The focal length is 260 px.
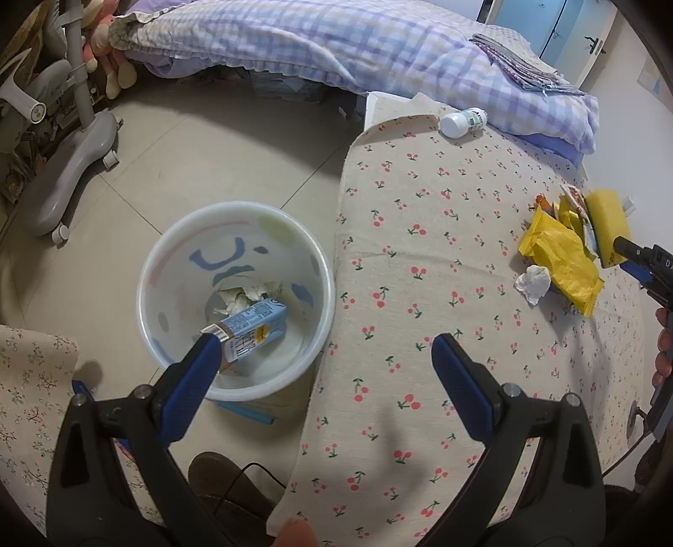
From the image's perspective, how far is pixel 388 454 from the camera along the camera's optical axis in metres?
0.155

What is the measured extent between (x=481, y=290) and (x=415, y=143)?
202 millimetres

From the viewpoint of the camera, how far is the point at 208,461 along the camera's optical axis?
335 mm

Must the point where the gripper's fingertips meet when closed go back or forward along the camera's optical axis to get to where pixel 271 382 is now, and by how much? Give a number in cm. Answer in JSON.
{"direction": "forward", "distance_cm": 5.3}

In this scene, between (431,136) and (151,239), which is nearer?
(431,136)

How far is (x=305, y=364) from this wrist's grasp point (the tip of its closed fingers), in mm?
77

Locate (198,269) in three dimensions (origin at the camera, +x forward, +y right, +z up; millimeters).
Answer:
(296, -160, -6)

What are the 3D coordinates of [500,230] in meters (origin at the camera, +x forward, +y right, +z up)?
(0.248, 0.200, 0.040)

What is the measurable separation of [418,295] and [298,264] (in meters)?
0.135

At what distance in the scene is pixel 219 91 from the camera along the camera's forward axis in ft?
2.715

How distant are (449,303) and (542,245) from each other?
12.5 centimetres

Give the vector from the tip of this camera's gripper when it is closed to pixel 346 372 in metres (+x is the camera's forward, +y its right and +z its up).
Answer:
(0.057, 0.015, -0.048)

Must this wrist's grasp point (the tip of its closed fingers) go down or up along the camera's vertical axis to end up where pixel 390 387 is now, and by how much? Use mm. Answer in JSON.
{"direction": "down", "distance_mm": 60}

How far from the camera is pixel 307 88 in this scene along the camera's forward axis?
2.484 ft

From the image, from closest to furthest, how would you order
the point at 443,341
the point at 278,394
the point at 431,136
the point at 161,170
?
1. the point at 443,341
2. the point at 431,136
3. the point at 278,394
4. the point at 161,170

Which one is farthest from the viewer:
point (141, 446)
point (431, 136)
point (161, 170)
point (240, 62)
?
point (161, 170)

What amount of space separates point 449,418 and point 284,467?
393 mm

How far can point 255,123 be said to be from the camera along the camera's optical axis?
0.742m

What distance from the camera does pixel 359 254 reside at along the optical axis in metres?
0.229

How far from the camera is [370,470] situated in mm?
150

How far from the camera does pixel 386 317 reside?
206 millimetres

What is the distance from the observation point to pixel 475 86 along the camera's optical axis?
31.1 cm

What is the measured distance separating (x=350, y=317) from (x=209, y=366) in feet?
0.434

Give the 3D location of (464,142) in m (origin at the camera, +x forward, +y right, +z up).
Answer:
(0.307, 0.200, 0.177)

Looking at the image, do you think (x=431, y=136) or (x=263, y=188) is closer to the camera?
(x=431, y=136)

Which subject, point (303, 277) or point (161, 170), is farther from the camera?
point (161, 170)

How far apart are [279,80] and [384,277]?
85.8cm
